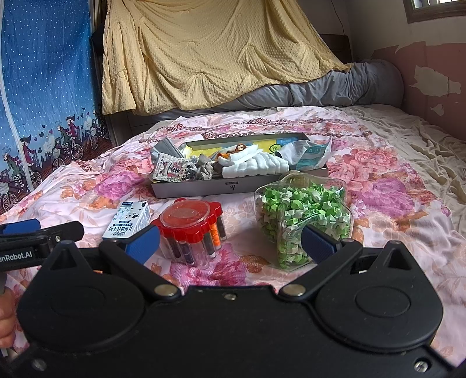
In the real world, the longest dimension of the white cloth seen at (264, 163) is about 103 millimetres.
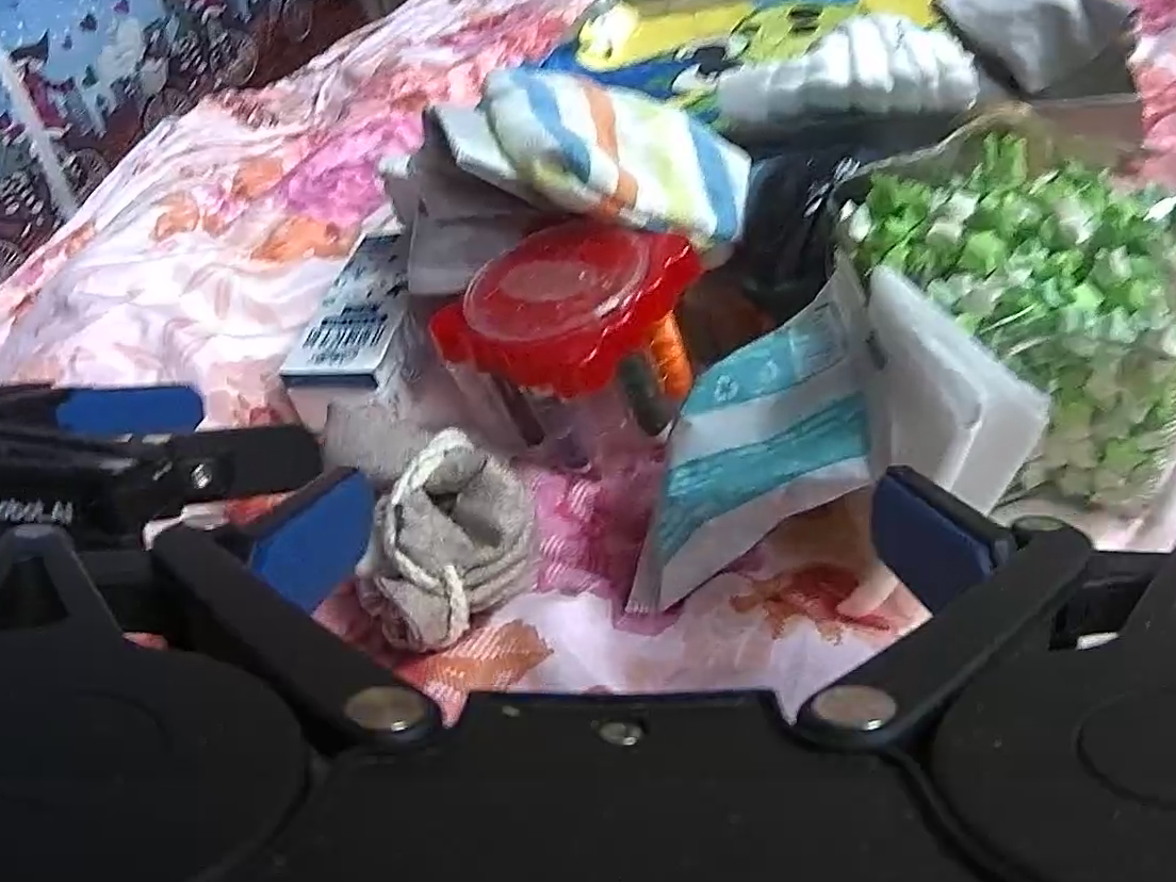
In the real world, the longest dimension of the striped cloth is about 101 millimetres.
